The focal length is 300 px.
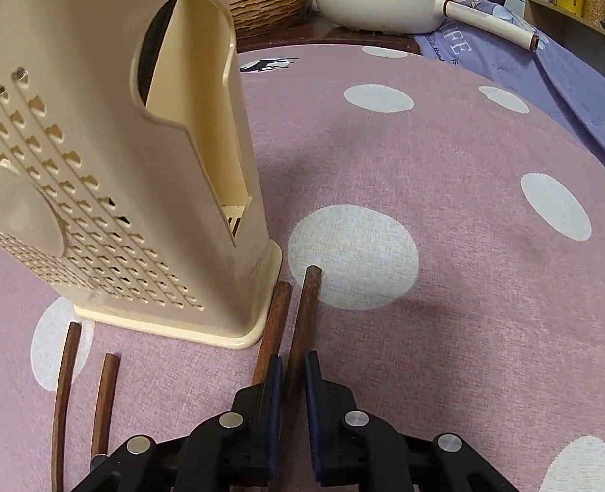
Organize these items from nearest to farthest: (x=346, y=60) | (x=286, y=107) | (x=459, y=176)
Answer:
(x=459, y=176) < (x=286, y=107) < (x=346, y=60)

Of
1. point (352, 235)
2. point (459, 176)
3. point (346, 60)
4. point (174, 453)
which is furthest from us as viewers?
point (346, 60)

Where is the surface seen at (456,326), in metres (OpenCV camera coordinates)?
(0.074, 0.036, 0.128)

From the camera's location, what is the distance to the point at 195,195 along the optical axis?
7.1 centimetres

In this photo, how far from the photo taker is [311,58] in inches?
14.84

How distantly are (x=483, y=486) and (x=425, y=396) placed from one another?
2.61 inches

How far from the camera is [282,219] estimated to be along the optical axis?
0.589 ft

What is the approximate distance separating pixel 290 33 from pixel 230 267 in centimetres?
61.0

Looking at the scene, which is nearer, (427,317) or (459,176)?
(427,317)

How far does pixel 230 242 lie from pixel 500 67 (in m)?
0.589

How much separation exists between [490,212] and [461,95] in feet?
0.656

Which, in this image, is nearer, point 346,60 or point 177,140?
point 177,140

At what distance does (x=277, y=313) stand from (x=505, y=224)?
0.153 meters

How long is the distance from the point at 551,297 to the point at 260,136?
243 mm

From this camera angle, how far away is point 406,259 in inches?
6.07

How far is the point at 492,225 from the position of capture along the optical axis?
0.164 m

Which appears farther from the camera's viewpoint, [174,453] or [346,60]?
[346,60]

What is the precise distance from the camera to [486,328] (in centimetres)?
12.5

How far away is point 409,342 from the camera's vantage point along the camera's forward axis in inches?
4.98

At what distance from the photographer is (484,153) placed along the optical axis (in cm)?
21.1

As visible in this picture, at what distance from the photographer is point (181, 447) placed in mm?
65

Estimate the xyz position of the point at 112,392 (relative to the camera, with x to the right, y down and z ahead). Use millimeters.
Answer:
(-99, 73, 120)

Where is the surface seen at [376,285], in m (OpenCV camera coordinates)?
(0.037, 0.019, 0.146)
